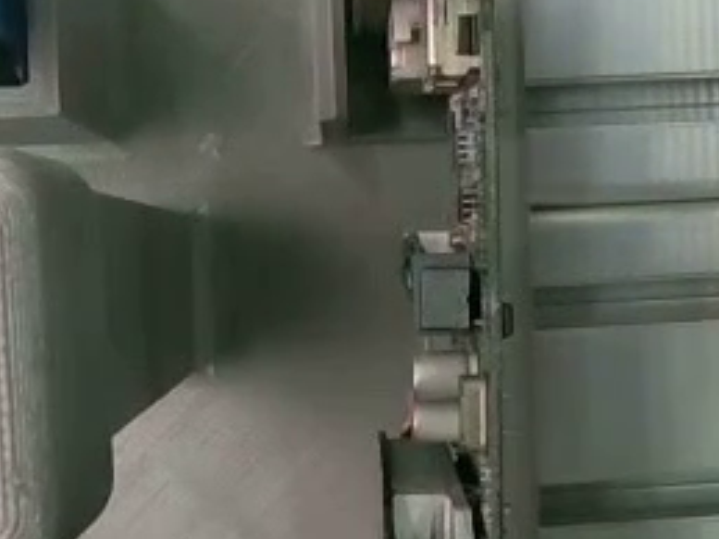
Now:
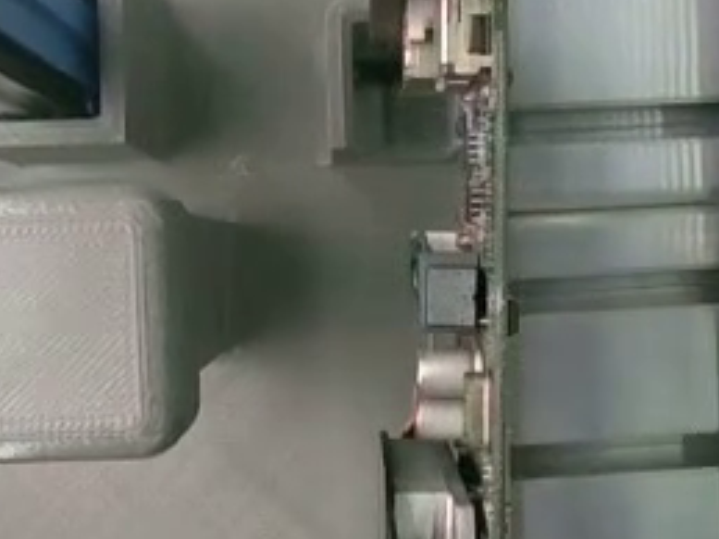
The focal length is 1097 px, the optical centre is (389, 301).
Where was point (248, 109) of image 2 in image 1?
[224, 82]
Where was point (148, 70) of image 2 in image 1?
[98, 31]
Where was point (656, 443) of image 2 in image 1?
[714, 480]
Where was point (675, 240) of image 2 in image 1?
out of view
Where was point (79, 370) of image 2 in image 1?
out of view
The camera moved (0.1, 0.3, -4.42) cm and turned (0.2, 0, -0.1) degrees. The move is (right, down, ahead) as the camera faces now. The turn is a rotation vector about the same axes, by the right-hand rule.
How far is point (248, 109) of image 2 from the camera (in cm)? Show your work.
Same point in image 1: (224, 82)
Lens distortion: small
Without the rotation = (224, 82) rotated by (-0.2, 0, 0.1) degrees = (224, 86)
Disparity in x = 224 - 248 = -24 px
Pixels from centre = 224 - 389 = -165 px
Depth = (focal length * move right - pixels from centre * move ahead) / disparity = (1097 * 0.1 - (-165) * (-4.42)) / (-24) = (109.7 - 729.3) / (-24) = -619.6 / (-24) = 25.8 cm
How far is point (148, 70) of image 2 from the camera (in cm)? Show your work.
Same point in image 1: (98, 31)
Lens distortion: small
Without the rotation = (98, 31) rotated by (-0.2, 0, 0.1) degrees = (99, 35)
Disparity in x = 99 - 148 = -49 px
Pixels from centre = 99 - 389 = -290 px
Depth = (focal length * move right - pixels from centre * move ahead) / disparity = (1097 * 0.1 - (-290) * (-4.42)) / (-49) = (109.7 - 1281.8) / (-49) = -1172.1 / (-49) = 23.9 cm
